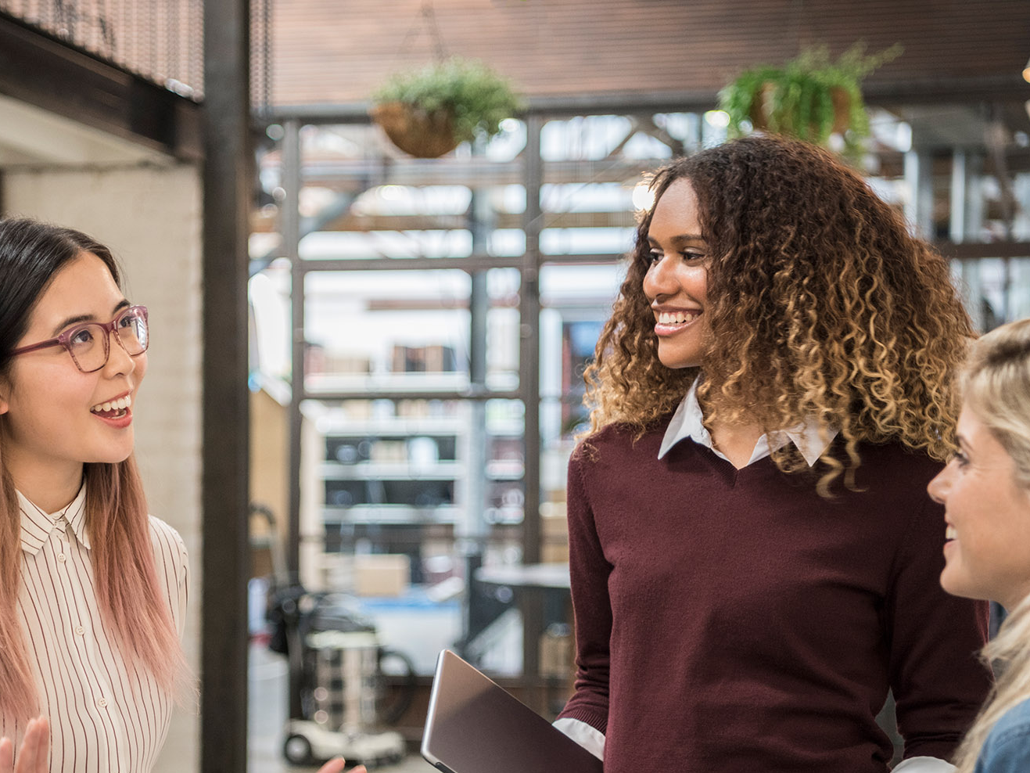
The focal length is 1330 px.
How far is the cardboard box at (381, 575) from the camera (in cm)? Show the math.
Edges: (353, 575), (409, 575)
Physical size ≈ 35.9 cm
Size in the image = 409 − 353 = 56 px
Depth = focal length × physical size ÷ size in the image = 1330 × 35.9 ÷ 56 = 852.6 cm
